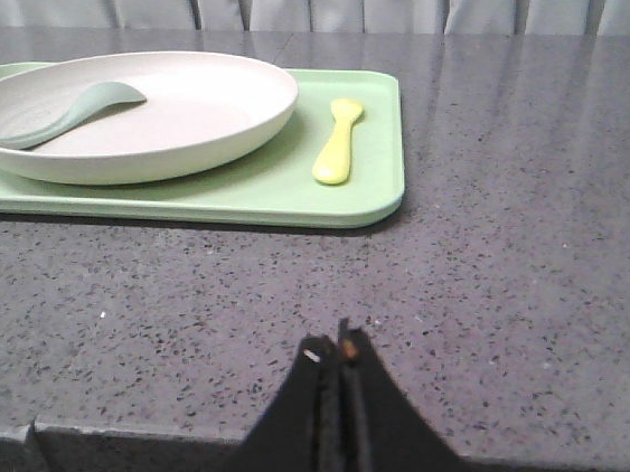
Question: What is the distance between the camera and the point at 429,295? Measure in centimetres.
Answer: 24.0 cm

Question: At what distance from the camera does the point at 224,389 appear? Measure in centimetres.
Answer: 19.7 cm

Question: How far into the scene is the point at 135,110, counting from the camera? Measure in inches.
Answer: 17.1 in

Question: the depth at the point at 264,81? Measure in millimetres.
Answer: 438 mm

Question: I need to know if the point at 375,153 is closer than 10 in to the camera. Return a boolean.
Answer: false

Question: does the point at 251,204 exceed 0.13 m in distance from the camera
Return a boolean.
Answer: true

